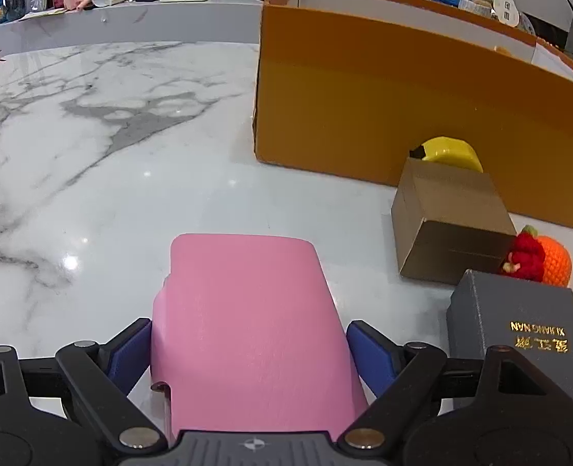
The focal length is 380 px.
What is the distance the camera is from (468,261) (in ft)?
0.60

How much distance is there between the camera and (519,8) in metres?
1.21

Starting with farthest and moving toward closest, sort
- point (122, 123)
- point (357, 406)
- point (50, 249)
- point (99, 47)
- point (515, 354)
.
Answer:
point (99, 47) → point (122, 123) → point (50, 249) → point (357, 406) → point (515, 354)

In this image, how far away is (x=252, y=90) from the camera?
365 mm

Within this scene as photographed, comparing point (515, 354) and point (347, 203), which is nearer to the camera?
point (515, 354)

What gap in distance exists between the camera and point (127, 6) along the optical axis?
1325 mm

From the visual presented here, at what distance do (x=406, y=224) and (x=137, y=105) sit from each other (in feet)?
0.88

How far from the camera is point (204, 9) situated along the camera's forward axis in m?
1.33

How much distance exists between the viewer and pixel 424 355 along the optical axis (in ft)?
0.30

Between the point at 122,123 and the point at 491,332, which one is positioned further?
the point at 122,123

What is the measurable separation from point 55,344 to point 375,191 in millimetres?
213

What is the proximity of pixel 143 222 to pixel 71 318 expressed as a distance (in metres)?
0.07

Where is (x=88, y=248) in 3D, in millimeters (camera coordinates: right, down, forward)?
(-111, 9, 192)

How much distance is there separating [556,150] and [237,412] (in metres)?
0.26

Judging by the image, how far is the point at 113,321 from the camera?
0.527 feet

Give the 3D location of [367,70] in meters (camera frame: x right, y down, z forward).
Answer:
(0.050, -0.095, 0.206)

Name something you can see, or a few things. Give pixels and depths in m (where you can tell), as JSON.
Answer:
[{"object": "tall orange box", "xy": [431, 112], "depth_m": 0.216}, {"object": "pink case", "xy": [252, 328], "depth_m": 0.123}, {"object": "yellow banana toy", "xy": [452, 154], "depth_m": 0.207}, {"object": "grey gift box", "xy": [524, 344]}, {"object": "knitted orange", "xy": [557, 264], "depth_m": 0.166}, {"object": "small brown carton", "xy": [452, 220], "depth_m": 0.169}]

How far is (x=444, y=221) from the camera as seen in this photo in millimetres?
169
